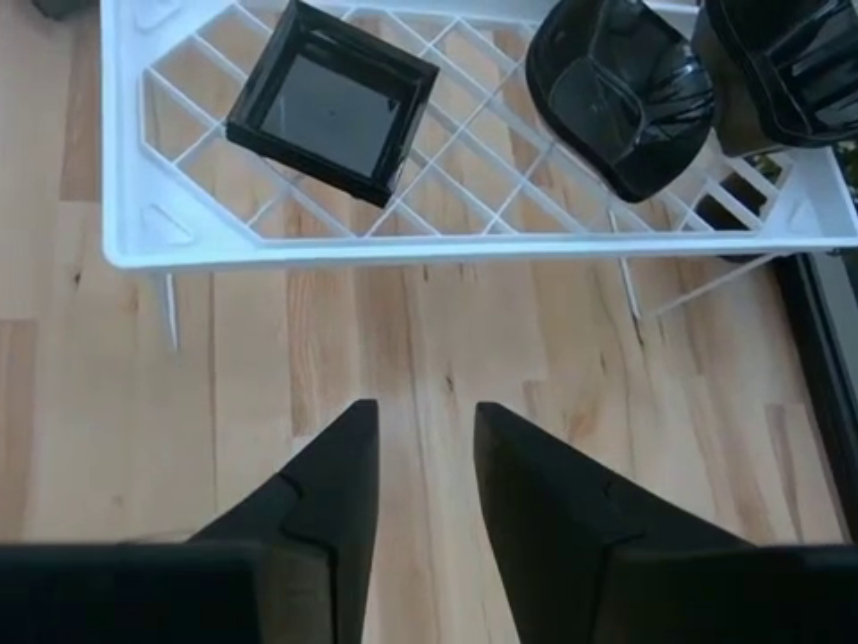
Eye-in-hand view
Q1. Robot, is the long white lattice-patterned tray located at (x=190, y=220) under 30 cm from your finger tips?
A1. Yes.

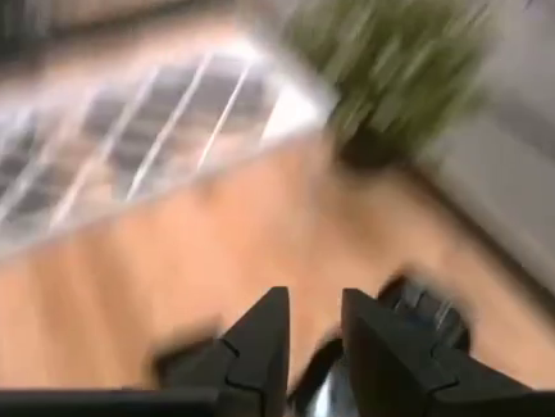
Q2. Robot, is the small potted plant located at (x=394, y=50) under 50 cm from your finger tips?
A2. Yes.

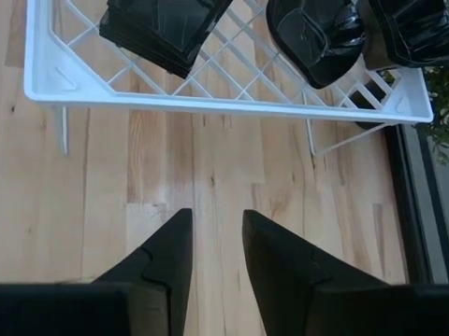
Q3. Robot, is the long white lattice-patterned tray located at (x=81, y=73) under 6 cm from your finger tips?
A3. No.

